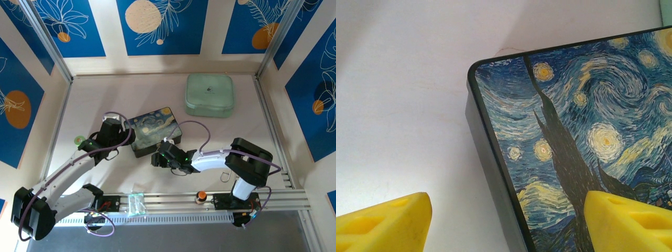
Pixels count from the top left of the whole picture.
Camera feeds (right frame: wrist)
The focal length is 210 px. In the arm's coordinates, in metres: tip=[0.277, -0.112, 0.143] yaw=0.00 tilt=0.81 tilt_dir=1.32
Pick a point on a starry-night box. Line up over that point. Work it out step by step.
Starry-night box: pixel (588, 131)
Where the gripper would land: (477, 196)
Error right in the image ≈ 0.079 m
Error up in the image ≈ 0.050 m
Image right, in the arm's axes = (cos(yaw), sin(yaw)) = (cos(0.00), sin(0.00)) = (1.000, 0.000)
Image up, in the arm's axes = (-sin(yaw), cos(yaw)) = (0.000, 1.000)
Move = error right × image right + error up × image up = 0.079 × (1.000, 0.000) + 0.050 × (0.000, 1.000) = (0.079, 0.050) m
Goal = tip + move = (0.277, -0.112) + (0.079, 0.050) = (0.356, -0.062) m
Length of the move = √(0.079² + 0.050²) = 0.093 m
Already lined up (within 0.02 m)? 0.093 ≥ 0.02, so no
